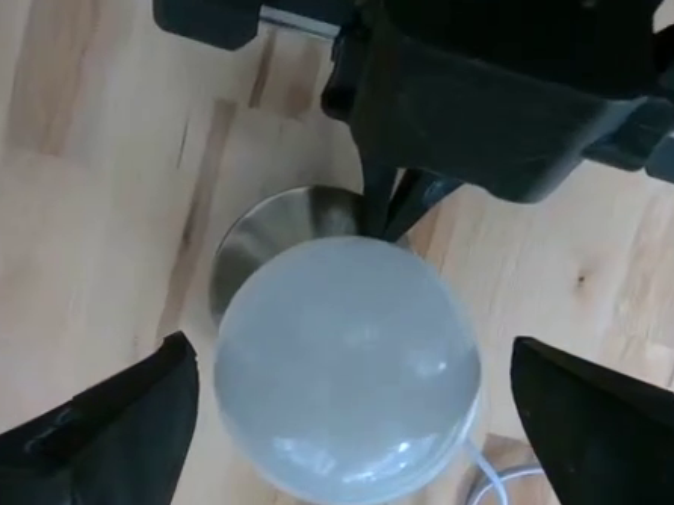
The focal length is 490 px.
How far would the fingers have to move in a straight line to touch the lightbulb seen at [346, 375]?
0.5 inches
